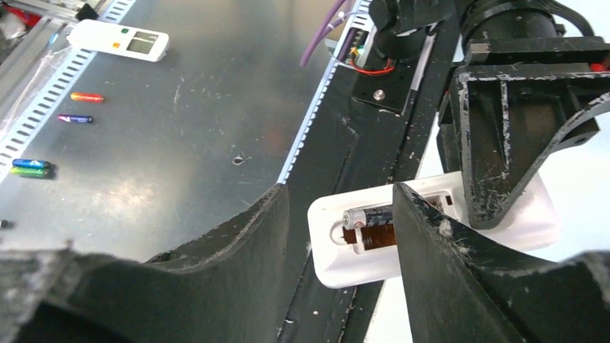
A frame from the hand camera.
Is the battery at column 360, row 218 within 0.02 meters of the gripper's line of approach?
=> no
